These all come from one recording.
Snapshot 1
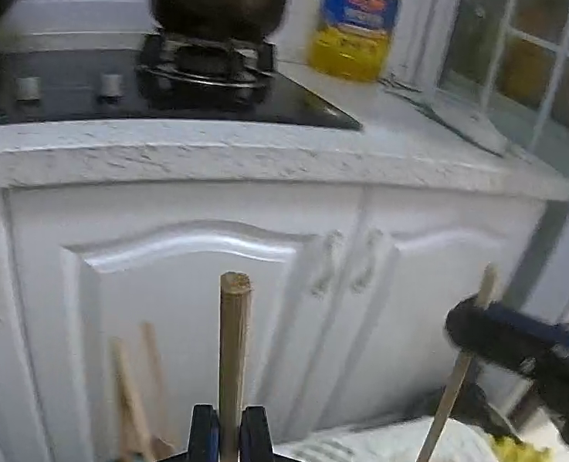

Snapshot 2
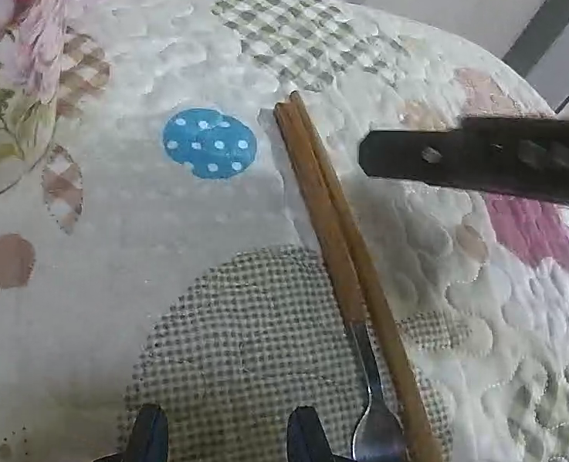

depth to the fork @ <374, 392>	6.4 inches.
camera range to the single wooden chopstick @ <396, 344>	6.6 inches.
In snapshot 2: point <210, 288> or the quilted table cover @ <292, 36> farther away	The quilted table cover @ <292, 36>.
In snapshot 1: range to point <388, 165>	23.4 inches.
